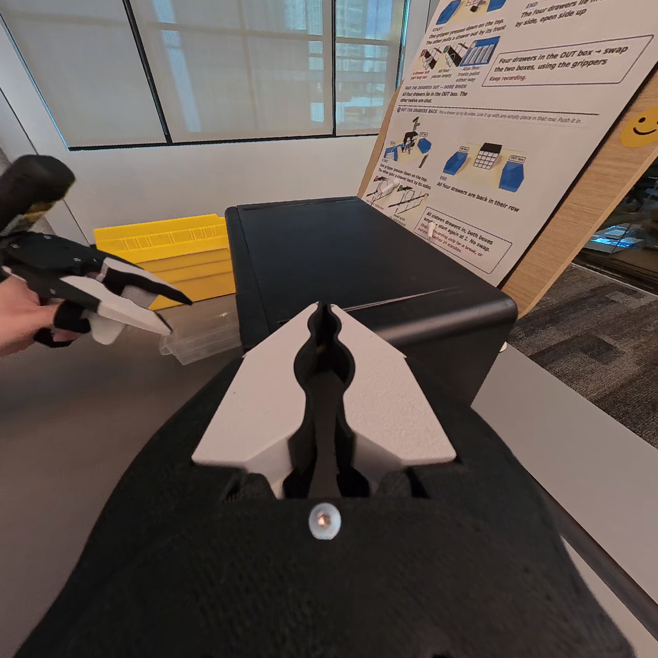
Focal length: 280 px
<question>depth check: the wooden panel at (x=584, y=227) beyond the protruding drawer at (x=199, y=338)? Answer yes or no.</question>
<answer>No.</answer>
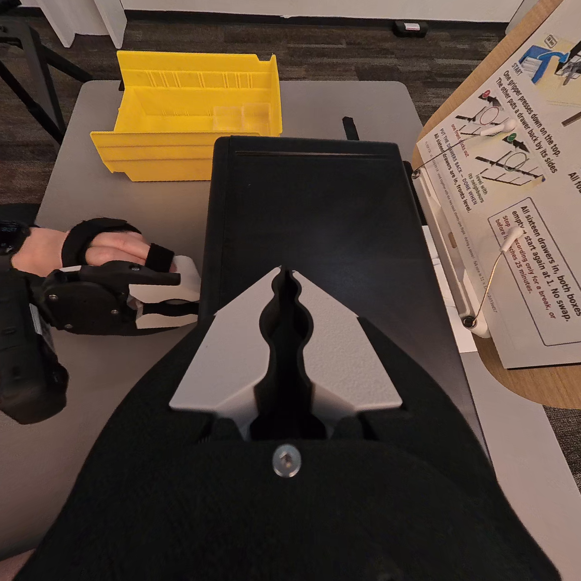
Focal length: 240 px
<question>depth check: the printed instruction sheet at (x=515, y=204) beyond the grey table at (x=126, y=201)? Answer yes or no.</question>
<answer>No.</answer>
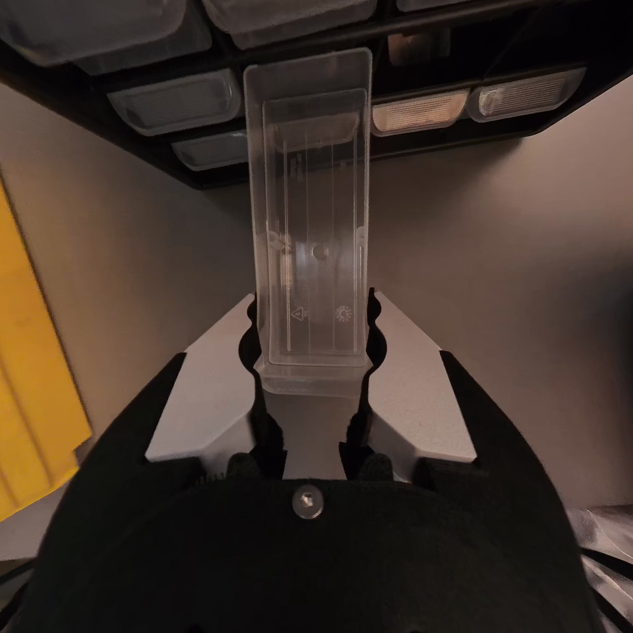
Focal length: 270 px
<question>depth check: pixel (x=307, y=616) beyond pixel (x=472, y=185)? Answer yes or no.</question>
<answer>No.</answer>
